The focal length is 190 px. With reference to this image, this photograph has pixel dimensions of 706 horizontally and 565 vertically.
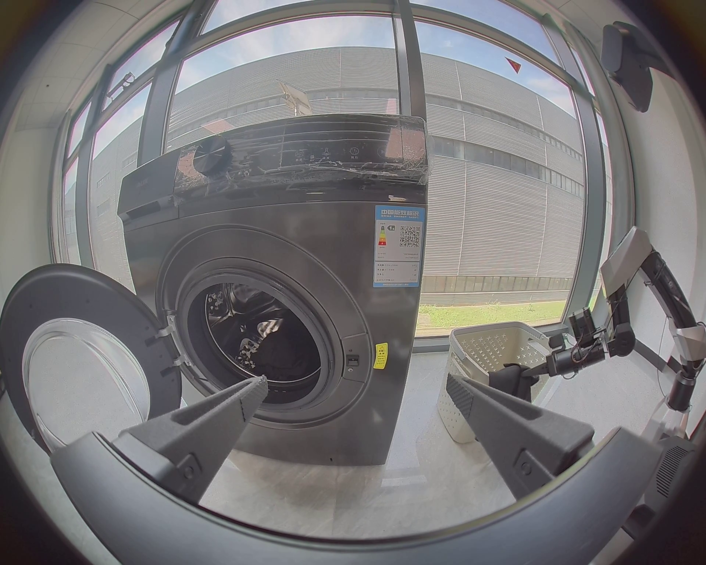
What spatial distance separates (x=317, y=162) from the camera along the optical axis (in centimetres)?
20.9

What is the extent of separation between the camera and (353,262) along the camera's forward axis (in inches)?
10.07

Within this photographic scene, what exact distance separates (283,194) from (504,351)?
0.93 metres

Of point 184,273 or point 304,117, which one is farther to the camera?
point 184,273

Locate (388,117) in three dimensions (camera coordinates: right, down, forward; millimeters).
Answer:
(47, -215, 199)

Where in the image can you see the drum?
[229, 309]

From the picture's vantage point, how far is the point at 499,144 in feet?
2.28

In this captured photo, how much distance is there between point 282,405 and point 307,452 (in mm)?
213

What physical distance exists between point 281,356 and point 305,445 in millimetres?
255

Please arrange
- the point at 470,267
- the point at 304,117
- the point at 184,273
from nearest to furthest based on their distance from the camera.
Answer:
the point at 304,117 → the point at 184,273 → the point at 470,267

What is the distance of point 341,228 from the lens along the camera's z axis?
0.792 feet

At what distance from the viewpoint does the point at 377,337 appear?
0.29 metres

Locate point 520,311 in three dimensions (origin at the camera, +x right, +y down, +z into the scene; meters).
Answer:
(1.113, 0.192, 1.003)

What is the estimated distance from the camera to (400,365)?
0.31 metres

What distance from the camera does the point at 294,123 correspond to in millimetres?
202

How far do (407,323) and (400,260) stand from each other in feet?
0.33

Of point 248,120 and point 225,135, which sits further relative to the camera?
point 248,120

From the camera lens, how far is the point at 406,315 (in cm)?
28.0
